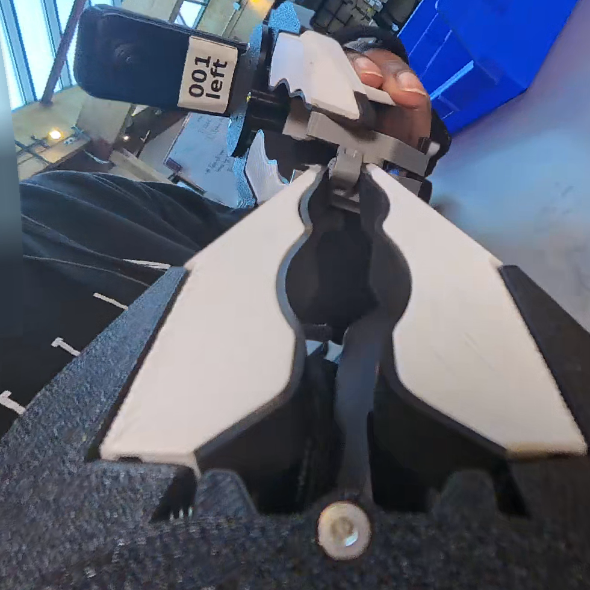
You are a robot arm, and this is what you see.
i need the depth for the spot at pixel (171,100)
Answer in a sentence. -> Its depth is about 10.4 inches.
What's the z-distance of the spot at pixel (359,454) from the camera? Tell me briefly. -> Estimated at 11.3 inches.
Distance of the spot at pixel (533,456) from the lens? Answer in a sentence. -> It's roughly 2.5 inches from the lens.
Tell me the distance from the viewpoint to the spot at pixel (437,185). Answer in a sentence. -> It's about 17.0 inches away.
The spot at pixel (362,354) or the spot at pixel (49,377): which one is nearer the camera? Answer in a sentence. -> The spot at pixel (49,377) is closest.
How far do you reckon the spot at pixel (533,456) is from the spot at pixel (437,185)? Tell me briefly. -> Just about 15.9 inches.
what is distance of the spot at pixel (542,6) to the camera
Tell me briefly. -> Somewhere near 13.8 inches.
